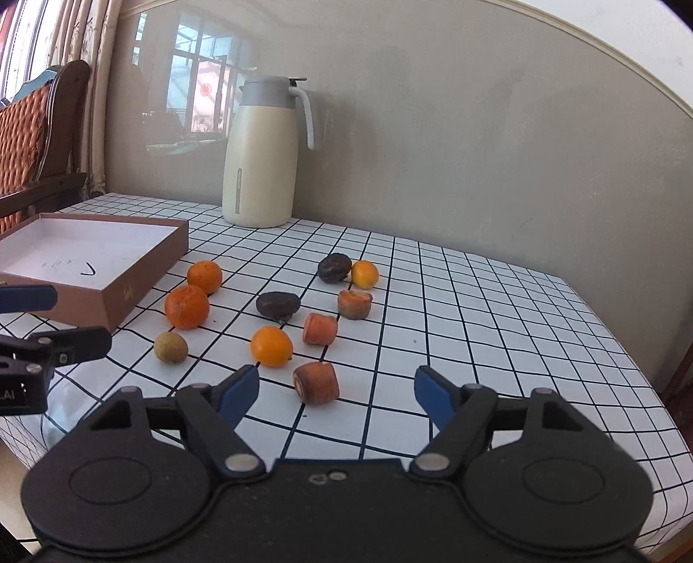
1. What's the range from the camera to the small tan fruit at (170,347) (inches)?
8.9 in
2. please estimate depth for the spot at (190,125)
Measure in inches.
24.7 in
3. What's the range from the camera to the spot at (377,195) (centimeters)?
62.0 cm
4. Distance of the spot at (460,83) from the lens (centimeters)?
48.9 cm
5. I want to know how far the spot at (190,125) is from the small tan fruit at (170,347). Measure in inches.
24.9 in
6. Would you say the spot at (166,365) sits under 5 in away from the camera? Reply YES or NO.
NO
